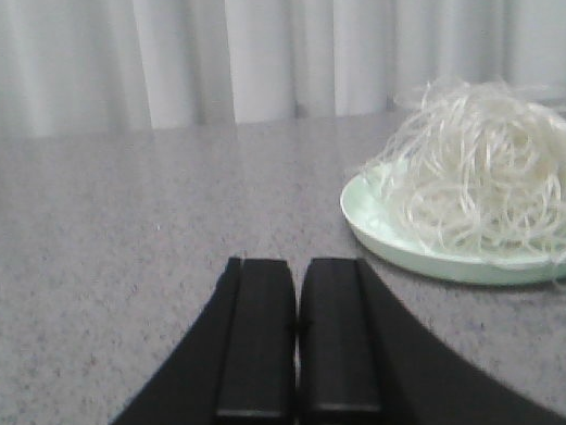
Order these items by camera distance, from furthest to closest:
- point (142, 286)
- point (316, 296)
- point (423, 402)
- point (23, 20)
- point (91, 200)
point (23, 20)
point (91, 200)
point (142, 286)
point (316, 296)
point (423, 402)

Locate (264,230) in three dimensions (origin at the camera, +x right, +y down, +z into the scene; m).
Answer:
(-0.014, 0.014, 0.398)

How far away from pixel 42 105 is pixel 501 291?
65.1 centimetres

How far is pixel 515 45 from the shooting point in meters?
0.694

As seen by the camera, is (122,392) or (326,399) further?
(122,392)

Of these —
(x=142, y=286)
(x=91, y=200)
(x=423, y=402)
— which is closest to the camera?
(x=423, y=402)

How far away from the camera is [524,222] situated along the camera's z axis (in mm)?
308

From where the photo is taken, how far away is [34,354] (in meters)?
0.287

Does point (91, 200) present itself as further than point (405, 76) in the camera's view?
No

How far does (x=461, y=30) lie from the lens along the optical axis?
0.667 meters

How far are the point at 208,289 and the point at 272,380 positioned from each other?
25.4 cm

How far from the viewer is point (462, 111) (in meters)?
0.332

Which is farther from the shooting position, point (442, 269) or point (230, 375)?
point (442, 269)

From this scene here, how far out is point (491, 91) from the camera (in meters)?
0.329

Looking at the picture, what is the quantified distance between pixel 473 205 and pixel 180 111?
1.641 ft

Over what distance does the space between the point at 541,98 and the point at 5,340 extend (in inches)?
26.54

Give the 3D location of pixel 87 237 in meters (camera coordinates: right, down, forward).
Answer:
(-0.149, 0.018, 0.415)

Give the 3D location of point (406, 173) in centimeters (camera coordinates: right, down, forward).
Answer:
(9.0, -2.8, 38.1)

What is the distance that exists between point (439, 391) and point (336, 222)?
33.2 centimetres

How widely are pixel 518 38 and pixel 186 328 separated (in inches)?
24.08

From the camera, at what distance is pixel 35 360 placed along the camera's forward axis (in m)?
0.283

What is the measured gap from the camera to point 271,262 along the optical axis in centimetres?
11.4

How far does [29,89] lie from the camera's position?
2.367ft
